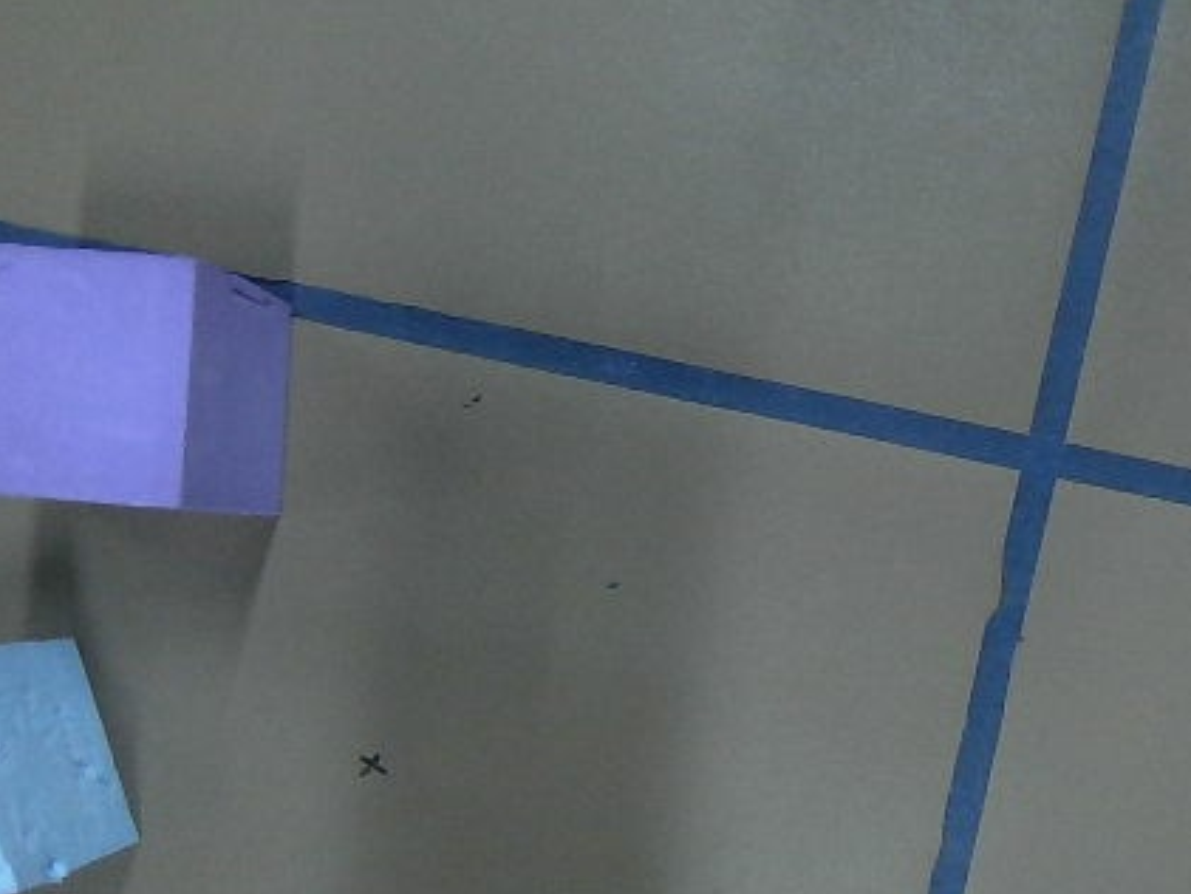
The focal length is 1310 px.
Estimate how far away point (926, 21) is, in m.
0.36
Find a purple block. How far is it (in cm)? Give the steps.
Pixel: (114, 377)
Edges: (108, 501), (125, 252)
Span in the image = sqrt((125 - 108)^2 + (501 - 252)^2) = 250 px
Physical span ≈ 5.8 cm
Distance from the camera = focal length * physical span / span in the image = 1310 * 5.8 / 250 = 30.4 cm
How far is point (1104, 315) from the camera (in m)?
0.36
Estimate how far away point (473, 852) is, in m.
0.37
